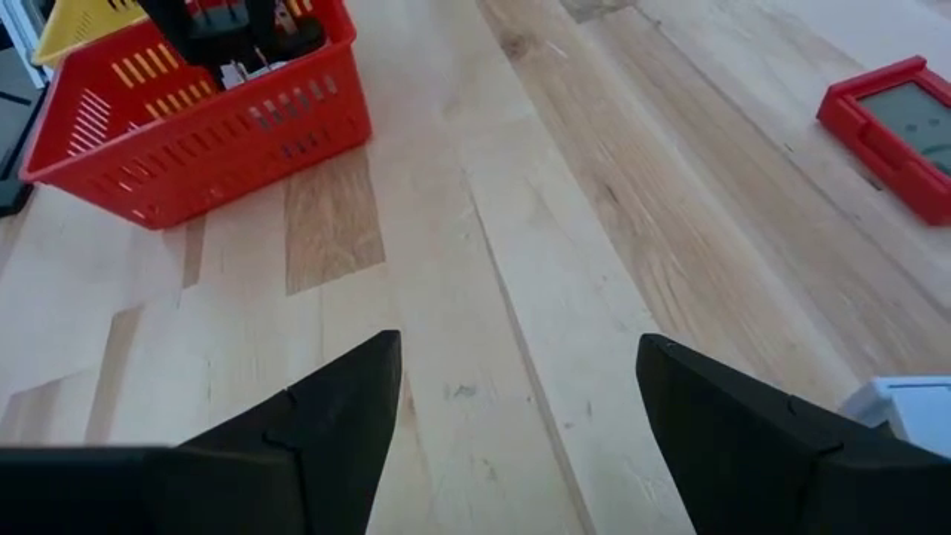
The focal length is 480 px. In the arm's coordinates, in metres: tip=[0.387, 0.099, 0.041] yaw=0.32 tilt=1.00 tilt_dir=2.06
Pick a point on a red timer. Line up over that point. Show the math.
Red timer: pixel (886, 109)
Going straight down, the gripper lands at: (553, 426)
Error right in the image ≈ 0.132 m
Error up in the image ≈ 0.102 m
Image right, in the arm's axes = (cos(yaw), sin(yaw)) = (cos(0.32), sin(0.32)) = (0.949, 0.315)
Image up, in the arm's axes = (-sin(yaw), cos(yaw)) = (-0.315, 0.949)
Move = error right × image right + error up × image up = 0.132 × (0.949, 0.315) + 0.102 × (-0.315, 0.949) = (0.093, 0.138) m
New position = tip + move = (0.387, 0.099) + (0.093, 0.138) = (0.480, 0.237) m
Distance to move = √(0.093² + 0.138²) = 0.166 m
Lined up to begin with (within 0.02 m)? 0.166 ≥ 0.02, so no
